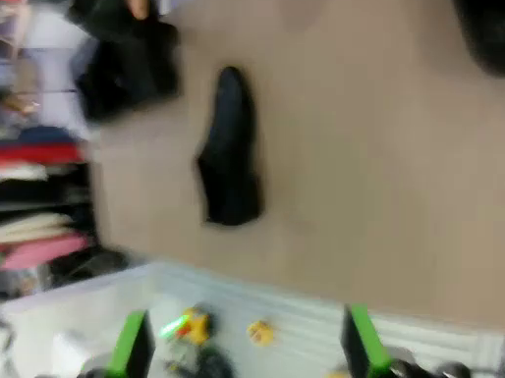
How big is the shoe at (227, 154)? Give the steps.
Physical size: about 26.2 cm
Edges: (221, 72), (233, 226)
Size in pixels = sqrt((233 - 221)^2 + (226 - 72)^2) = 154 px
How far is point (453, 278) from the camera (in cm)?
38.9
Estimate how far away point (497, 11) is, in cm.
23.8
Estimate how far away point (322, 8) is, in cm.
45.2
